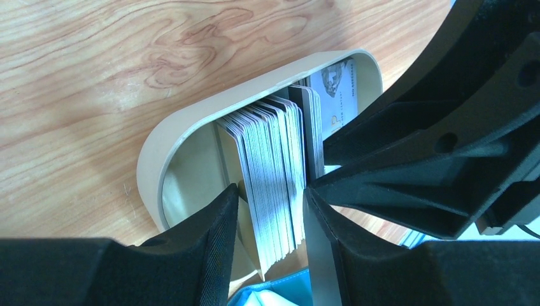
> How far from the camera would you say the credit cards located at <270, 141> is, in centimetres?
Seen from the camera, the credit cards located at <270, 141> lies at a depth of 13.7 cm.
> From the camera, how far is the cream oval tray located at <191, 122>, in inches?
Looking through the camera, the cream oval tray located at <191, 122> is about 4.8 in away.
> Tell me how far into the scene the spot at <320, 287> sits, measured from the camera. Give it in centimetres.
Along the camera's viewing axis, the spot at <320, 287> is 8.8 cm out.
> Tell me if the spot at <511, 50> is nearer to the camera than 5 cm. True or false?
False.
